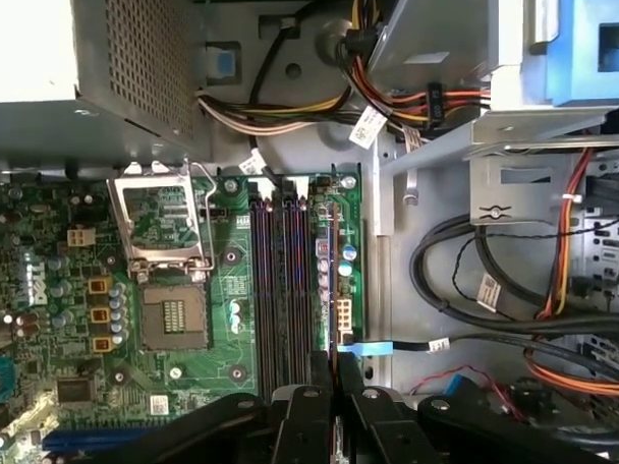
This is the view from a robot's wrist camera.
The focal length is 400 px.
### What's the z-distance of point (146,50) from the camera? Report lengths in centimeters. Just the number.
15.0

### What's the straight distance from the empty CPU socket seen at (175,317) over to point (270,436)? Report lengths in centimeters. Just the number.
16.2

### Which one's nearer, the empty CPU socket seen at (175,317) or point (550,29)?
point (550,29)

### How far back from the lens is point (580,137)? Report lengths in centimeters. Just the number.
15.4

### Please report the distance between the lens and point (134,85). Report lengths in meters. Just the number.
0.139

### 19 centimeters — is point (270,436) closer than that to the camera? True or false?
true

